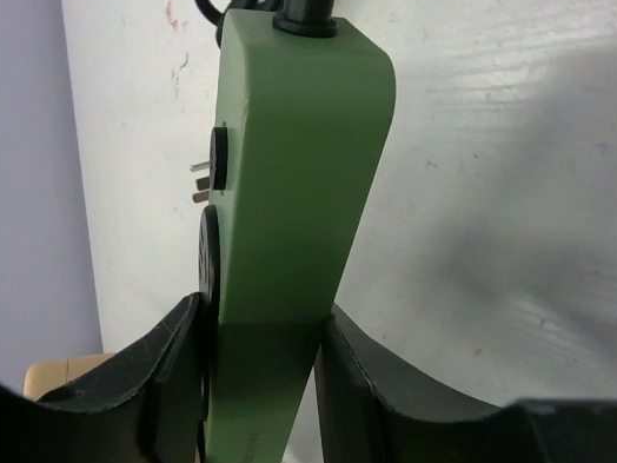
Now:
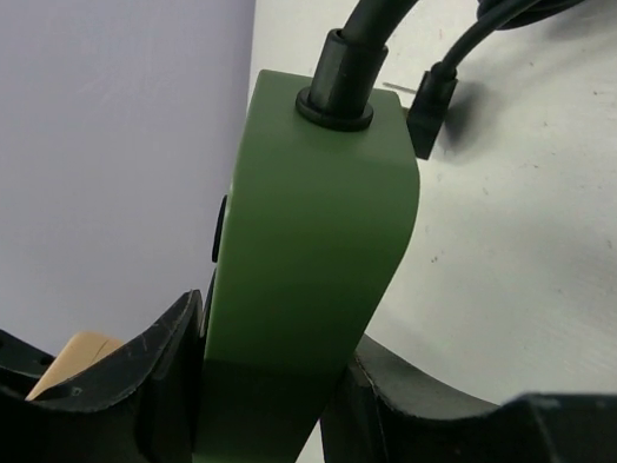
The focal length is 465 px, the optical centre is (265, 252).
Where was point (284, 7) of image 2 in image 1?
[94, 69]
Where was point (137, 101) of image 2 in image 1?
out of view
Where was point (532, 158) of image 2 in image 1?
hidden
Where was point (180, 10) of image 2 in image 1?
out of view
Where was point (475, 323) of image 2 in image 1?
hidden
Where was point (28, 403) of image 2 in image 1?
on the gripper
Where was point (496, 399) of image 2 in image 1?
on the gripper
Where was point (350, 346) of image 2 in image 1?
on the gripper
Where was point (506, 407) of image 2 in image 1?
on the gripper
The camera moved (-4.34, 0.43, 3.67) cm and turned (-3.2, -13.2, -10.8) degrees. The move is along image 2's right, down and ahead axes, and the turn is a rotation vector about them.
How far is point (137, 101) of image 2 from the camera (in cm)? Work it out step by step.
Same point in image 1: out of view, so can't triangulate
Depth ~ 57.0 cm
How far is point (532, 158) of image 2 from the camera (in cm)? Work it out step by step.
Same point in image 1: hidden, so can't triangulate
Depth ~ 19.8 cm
